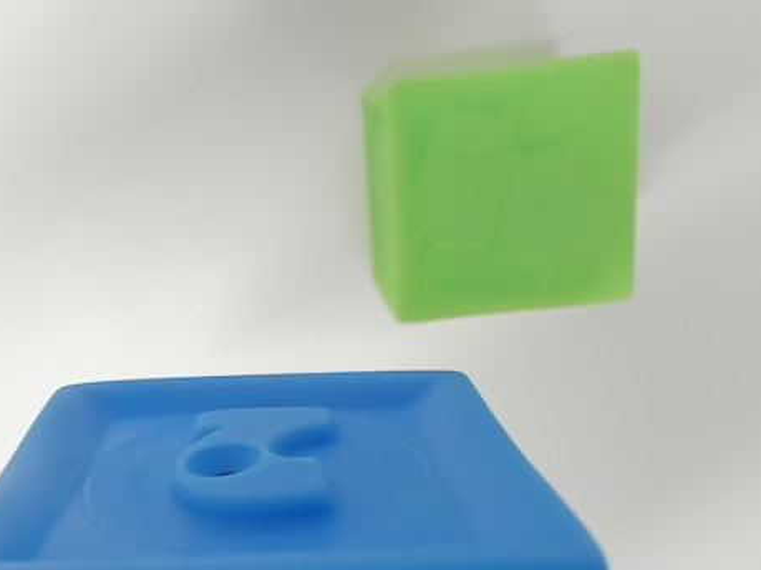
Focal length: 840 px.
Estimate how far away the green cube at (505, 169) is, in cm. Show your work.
True size ≈ 5.3 cm
Endpoints: (497, 68), (518, 309)
Apparent size = √((518 - 497)² + (309 - 68)²) = 242 px
Depth = focal length × true size / apparent size = 840 × 5.3 / 242 = 18.4 cm
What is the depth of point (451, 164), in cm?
18.8
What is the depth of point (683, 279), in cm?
24.7
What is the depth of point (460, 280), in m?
0.196
